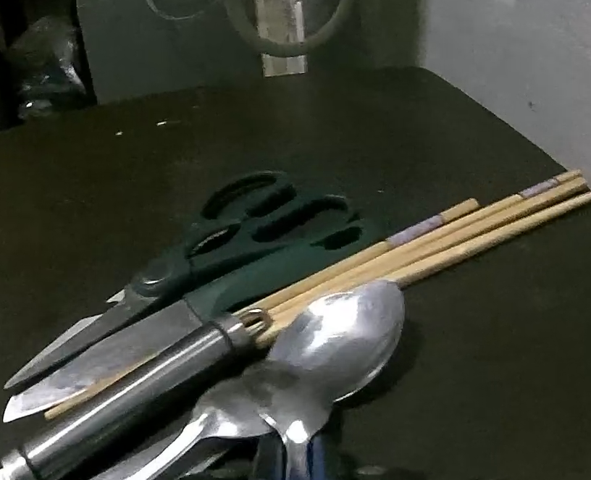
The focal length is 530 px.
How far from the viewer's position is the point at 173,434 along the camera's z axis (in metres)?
0.18

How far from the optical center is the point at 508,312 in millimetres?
220

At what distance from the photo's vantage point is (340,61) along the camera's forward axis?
2.457ft

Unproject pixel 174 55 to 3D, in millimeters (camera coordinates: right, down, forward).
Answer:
(-252, -396, 1074)

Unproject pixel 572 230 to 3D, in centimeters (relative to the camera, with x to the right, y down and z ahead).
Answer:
(15.3, -0.9, 27.2)

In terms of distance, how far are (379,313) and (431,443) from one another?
1.97 inches

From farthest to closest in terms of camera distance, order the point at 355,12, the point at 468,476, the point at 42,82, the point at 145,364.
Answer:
the point at 42,82
the point at 355,12
the point at 145,364
the point at 468,476

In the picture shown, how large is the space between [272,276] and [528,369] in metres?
0.12

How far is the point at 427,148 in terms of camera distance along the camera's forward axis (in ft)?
1.22

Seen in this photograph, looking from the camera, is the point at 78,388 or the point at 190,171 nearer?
the point at 78,388

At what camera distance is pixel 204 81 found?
1112mm

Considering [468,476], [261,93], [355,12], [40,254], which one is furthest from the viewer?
[355,12]

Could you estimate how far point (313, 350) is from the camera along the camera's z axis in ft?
0.61

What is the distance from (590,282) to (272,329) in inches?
6.07

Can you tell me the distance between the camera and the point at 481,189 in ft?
1.03

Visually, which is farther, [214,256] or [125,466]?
[214,256]

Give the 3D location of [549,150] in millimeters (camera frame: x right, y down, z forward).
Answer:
(183, -70, 358)

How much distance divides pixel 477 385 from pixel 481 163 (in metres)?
0.20

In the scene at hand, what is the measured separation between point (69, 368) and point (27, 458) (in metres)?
0.06

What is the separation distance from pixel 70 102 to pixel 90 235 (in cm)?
151.9

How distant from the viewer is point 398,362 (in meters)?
0.20

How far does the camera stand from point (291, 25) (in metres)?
0.76

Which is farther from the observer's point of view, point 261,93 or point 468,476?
point 261,93
